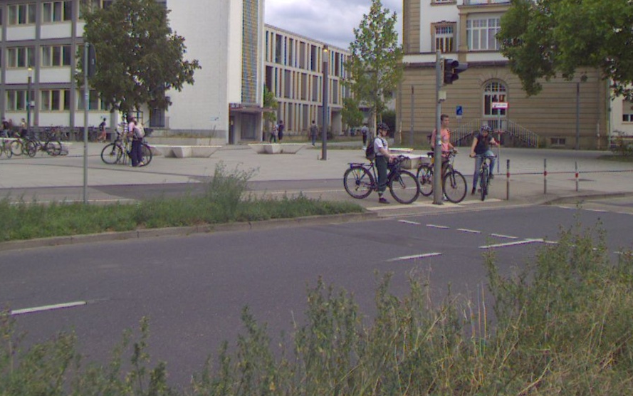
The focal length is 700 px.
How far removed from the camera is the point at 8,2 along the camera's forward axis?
2070 inches

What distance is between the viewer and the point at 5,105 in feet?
173

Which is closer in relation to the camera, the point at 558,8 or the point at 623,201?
the point at 623,201

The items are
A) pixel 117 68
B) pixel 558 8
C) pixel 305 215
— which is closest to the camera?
pixel 305 215

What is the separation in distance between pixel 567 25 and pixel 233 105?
2695 centimetres

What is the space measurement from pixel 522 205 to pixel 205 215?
709 cm

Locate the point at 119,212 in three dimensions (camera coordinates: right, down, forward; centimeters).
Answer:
(-302, 21, 1068)

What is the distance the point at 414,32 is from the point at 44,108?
2960 centimetres

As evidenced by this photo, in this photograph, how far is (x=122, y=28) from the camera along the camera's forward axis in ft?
69.8

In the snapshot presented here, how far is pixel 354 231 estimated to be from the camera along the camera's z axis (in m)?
10.7

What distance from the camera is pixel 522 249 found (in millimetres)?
9042

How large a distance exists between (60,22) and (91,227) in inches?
1773

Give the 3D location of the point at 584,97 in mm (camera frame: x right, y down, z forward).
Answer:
(18516, -6713, 49288)

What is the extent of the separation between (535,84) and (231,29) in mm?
22210

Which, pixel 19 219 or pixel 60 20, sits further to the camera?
pixel 60 20

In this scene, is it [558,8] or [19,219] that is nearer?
[19,219]

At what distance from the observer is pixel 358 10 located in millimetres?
41526

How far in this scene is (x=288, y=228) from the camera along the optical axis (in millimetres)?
10842

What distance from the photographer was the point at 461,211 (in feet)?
44.2

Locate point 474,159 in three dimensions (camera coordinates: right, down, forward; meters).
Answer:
(3.85, -0.91, 17.40)

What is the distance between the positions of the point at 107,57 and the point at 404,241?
48.1 ft

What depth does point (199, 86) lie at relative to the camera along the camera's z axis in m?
50.6

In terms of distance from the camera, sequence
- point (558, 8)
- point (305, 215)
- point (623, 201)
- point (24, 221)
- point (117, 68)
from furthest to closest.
point (558, 8)
point (117, 68)
point (623, 201)
point (305, 215)
point (24, 221)
